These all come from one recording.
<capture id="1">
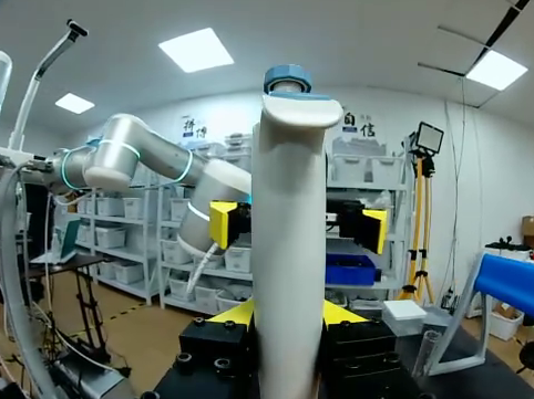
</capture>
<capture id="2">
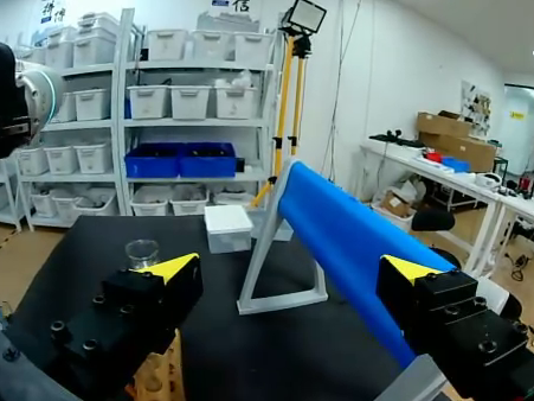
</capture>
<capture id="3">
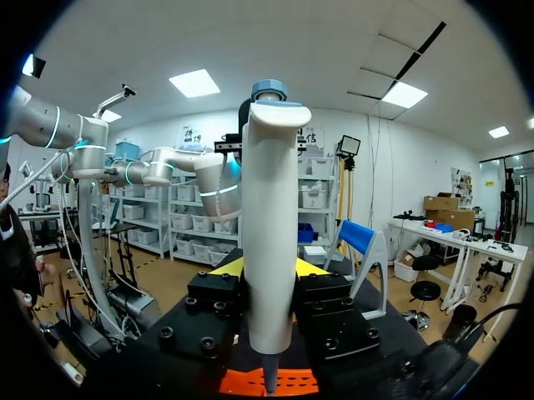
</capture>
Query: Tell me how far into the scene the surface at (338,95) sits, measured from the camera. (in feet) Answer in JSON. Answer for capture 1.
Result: {"estimate_ft": 8.0}
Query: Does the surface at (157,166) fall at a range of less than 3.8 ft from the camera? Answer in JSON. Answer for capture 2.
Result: {"estimate": false}
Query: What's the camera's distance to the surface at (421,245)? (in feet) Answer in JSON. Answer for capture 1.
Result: {"estimate_ft": 6.6}
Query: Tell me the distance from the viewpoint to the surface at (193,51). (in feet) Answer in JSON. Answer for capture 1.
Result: {"estimate_ft": 6.2}
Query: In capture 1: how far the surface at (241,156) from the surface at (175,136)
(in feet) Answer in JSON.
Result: {"estimate_ft": 4.6}
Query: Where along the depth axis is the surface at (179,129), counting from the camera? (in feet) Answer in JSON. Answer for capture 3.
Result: {"estimate_ft": 9.6}
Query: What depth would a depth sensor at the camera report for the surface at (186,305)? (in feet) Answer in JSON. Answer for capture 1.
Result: {"estimate_ft": 7.0}
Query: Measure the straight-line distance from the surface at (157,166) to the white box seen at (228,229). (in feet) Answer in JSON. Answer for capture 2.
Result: {"estimate_ft": 4.4}
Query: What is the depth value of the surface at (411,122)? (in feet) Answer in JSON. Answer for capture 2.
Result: {"estimate_ft": 9.1}
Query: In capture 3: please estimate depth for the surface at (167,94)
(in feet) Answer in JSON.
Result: {"estimate_ft": 7.0}
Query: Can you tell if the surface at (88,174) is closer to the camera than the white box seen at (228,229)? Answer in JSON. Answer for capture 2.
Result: {"estimate": false}
